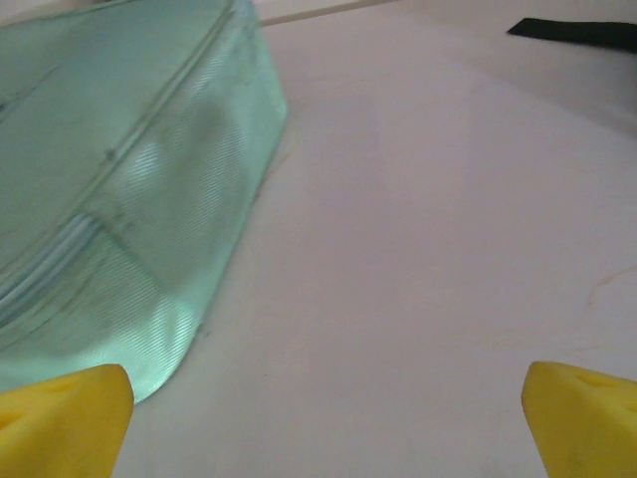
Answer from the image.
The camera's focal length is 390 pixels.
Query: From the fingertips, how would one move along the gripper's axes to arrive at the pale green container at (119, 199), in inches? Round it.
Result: left: 3, up: 1 and forward: 3
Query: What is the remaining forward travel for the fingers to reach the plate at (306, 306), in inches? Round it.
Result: no plate in this image
